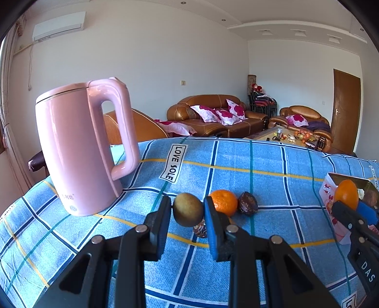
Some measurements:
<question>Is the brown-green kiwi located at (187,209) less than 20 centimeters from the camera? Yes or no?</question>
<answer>yes</answer>
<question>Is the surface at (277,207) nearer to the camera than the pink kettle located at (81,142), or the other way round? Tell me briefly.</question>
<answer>That's the pink kettle located at (81,142).</answer>
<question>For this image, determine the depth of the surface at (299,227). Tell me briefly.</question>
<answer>It's 16.1 centimeters away.</answer>
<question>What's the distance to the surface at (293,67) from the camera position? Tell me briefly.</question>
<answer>Looks like 277.8 centimeters.</answer>
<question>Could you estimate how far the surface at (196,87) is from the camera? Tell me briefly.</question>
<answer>It's 276.5 centimeters away.</answer>
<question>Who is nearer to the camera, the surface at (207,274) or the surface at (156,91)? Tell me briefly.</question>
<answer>Closer: the surface at (207,274)</answer>
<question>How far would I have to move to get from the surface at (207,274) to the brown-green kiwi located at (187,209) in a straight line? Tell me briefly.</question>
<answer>Straight line: 9.7 centimeters.</answer>
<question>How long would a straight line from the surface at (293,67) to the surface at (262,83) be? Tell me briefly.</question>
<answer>I'd say 114.6 centimeters.</answer>
